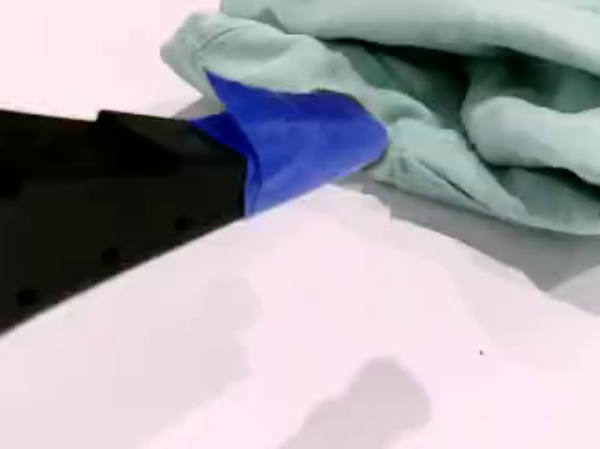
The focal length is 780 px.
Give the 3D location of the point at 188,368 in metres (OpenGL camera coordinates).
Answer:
(-0.020, -0.029, -0.157)

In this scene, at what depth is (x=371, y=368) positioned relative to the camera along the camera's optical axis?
144 millimetres

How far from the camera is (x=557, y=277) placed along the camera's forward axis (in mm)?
148

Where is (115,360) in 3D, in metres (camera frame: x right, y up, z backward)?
(-0.034, -0.028, -0.163)

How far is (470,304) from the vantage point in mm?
149

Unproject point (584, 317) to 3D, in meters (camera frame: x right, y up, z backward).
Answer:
(0.052, -0.019, -0.139)

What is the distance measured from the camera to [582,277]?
14.6 centimetres

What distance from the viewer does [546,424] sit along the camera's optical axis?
0.412 ft

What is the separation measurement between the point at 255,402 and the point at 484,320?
43mm

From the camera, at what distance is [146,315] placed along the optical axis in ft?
0.559

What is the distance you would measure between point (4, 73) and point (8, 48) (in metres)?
0.021

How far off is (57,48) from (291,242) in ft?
0.485

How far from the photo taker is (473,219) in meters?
0.166

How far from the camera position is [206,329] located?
0.163 metres

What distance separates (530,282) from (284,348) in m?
0.049

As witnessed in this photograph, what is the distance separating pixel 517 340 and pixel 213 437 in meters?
0.055

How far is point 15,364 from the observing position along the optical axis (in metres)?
0.170

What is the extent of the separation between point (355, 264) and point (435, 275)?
0.058 feet
